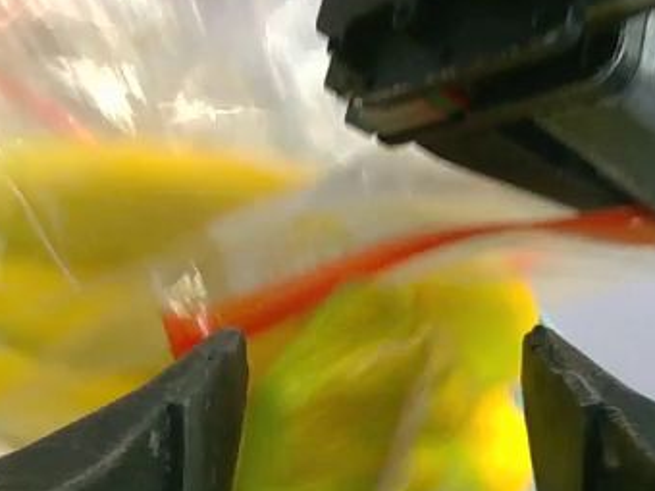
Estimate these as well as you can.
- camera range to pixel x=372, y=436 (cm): 15.7
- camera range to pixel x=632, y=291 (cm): 83.9
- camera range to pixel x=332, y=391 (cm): 15.5
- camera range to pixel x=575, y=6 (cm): 10.8
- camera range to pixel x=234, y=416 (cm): 13.6
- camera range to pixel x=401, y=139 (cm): 15.2
